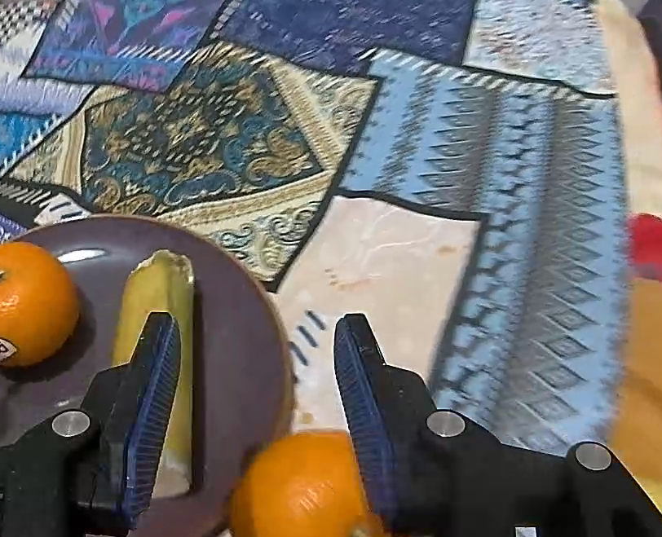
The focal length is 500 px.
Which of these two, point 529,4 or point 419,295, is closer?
point 419,295

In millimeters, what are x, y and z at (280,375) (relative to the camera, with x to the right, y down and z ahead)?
(-22, 48, 223)

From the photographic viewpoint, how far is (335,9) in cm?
39.3

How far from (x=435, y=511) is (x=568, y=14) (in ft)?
1.528

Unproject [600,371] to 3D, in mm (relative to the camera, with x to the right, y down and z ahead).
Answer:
(120, 48, 197)

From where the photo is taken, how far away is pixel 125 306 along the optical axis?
8.81 inches

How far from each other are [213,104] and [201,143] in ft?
0.137

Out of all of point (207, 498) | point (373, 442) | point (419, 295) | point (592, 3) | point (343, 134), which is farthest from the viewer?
point (592, 3)

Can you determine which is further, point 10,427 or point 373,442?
point 10,427

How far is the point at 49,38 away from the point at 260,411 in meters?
0.449

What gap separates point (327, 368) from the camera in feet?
0.779

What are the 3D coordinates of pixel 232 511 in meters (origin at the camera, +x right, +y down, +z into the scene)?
(-0.032, 0.089, 0.165)

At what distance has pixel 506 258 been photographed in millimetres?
254

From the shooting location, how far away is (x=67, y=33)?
426 mm

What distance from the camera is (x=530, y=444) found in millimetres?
192

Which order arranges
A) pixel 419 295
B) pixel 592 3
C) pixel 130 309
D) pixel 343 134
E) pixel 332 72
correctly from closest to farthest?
pixel 130 309 → pixel 419 295 → pixel 343 134 → pixel 332 72 → pixel 592 3

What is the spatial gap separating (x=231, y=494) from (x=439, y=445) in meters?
0.123

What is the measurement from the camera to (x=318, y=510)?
15.1 cm

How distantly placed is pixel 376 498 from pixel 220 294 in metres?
0.183

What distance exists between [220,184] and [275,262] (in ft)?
0.211

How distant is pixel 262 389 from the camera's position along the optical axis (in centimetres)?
21.9

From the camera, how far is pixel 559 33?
370 mm
